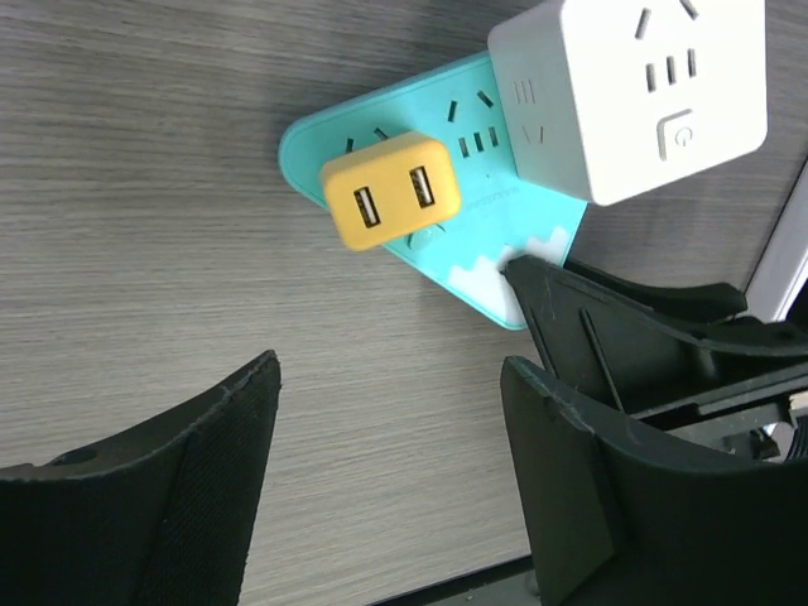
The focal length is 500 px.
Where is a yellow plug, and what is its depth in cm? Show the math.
Location: (388, 190)
Edge pixels: (331, 211), (451, 167)
Apparent size = √((451 - 331)² + (211 - 167)²) = 128 px
True size ≈ 4.0 cm
Depth = focal length · true size / apparent size = 500 · 4.0 / 128 = 15.6 cm
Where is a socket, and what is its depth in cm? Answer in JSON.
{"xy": [652, 85], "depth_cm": 13.6}
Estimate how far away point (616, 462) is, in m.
0.074
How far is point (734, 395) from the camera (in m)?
0.198
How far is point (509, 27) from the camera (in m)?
0.159
